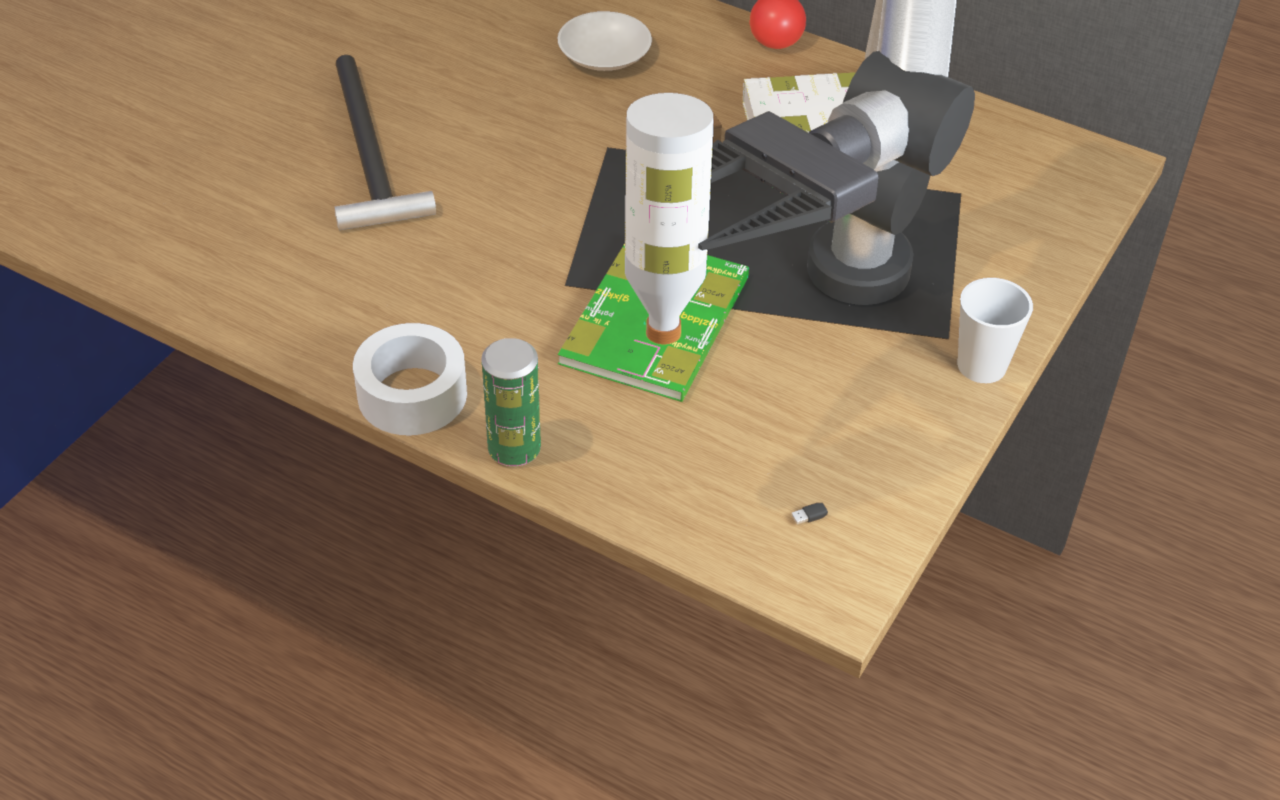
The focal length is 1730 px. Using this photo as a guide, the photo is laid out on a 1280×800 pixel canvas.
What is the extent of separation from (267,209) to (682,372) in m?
0.535

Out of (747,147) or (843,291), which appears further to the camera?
(843,291)

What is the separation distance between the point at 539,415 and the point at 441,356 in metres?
0.145

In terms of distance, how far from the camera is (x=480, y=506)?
2807mm

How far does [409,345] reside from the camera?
1.777 m

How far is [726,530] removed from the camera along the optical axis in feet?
5.459

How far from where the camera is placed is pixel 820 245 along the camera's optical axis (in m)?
1.889

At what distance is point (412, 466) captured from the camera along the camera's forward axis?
2.862 metres

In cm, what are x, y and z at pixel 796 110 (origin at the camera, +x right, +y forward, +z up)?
(18.5, 204.9, 34.2)

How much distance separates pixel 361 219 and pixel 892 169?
1.942 ft

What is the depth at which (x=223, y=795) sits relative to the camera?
96.20 inches

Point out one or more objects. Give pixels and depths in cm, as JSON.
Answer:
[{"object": "hammer", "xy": [372, 164], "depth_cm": 198.4}]

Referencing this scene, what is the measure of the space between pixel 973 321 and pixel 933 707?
0.988 meters

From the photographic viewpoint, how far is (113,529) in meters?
2.762

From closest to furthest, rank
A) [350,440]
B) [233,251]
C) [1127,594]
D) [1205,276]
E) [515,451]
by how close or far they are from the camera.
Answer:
[515,451]
[233,251]
[1127,594]
[350,440]
[1205,276]

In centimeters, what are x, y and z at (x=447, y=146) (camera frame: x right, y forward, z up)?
(-22.7, 204.9, 29.9)

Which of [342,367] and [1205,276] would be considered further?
[1205,276]

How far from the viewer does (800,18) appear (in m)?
2.155
